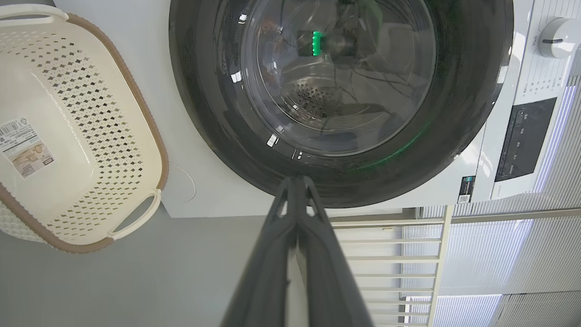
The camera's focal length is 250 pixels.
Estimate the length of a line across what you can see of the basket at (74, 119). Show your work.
True size ~ 29.3 cm
Edge pixels: (74, 15), (74, 252)
Size in the image = 252 - 15 = 237 px
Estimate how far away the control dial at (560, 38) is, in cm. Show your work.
True size ~ 5.1 cm
Edge pixels: (558, 58), (563, 17)
Size in the image = sqrt((563 - 558)**2 + (58 - 17)**2) = 41 px
Depth = focal length * true size / size in the image = 250 * 5.1 / 41 = 31.1 cm
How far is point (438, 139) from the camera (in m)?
0.36
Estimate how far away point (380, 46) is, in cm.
37.4
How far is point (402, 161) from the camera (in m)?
0.39
